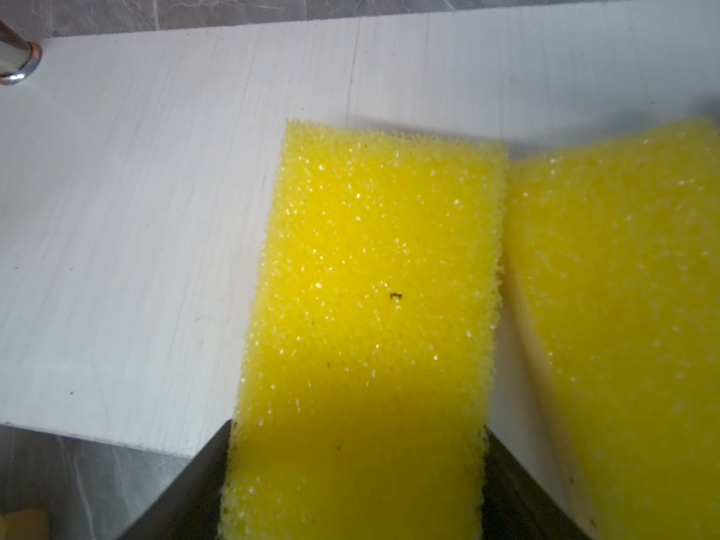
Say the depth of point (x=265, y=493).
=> 7.6 cm.
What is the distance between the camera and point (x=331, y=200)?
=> 8.6 cm.
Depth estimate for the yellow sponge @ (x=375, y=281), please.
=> 8.2 cm.
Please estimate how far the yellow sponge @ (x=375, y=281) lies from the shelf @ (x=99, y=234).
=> 14.0 cm.
